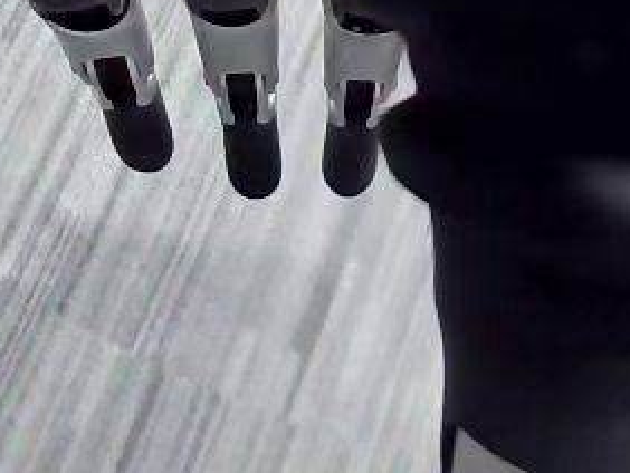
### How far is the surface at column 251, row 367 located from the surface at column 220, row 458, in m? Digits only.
0.10

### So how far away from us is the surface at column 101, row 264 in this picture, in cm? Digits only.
64

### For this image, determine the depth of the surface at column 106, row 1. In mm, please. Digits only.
118

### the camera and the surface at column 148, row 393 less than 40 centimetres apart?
no

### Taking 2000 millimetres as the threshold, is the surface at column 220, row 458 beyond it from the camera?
no

